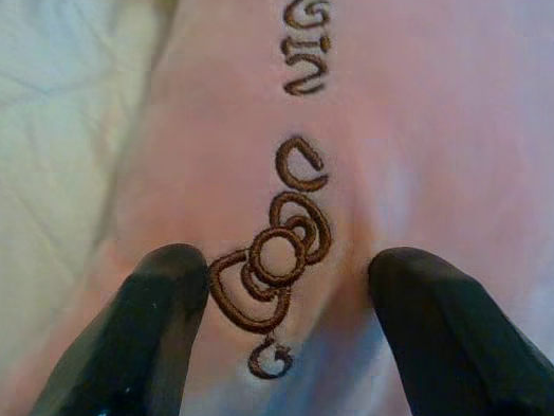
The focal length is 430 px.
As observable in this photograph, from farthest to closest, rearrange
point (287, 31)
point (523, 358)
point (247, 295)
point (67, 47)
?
point (67, 47) → point (287, 31) → point (247, 295) → point (523, 358)

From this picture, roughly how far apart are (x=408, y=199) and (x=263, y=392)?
0.205ft

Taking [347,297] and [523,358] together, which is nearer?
[523,358]

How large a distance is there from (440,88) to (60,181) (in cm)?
13.5

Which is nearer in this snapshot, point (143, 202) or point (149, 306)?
point (149, 306)

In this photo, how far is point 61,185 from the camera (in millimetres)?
158

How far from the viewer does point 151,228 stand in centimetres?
11.8

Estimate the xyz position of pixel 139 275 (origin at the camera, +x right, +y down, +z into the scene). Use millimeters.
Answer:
(-28, 14, 86)

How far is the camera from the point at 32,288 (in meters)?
0.13

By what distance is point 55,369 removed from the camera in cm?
6.1

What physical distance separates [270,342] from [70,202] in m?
0.10

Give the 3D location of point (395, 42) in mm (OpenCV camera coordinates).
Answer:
(36, -51, 135)

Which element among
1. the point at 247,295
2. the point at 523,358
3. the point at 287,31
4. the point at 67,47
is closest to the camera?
the point at 523,358

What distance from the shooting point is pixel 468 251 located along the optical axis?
119 mm

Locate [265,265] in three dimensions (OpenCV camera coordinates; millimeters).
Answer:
(-3, 14, 104)

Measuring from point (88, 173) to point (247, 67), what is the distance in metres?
0.08

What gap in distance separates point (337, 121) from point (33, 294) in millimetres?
108

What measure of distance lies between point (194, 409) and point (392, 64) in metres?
0.11

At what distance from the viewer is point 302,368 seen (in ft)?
0.34

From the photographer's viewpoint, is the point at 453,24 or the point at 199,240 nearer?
the point at 199,240

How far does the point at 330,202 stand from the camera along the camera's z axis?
0.11 meters

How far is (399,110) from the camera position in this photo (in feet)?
0.41

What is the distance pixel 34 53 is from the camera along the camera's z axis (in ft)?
0.59
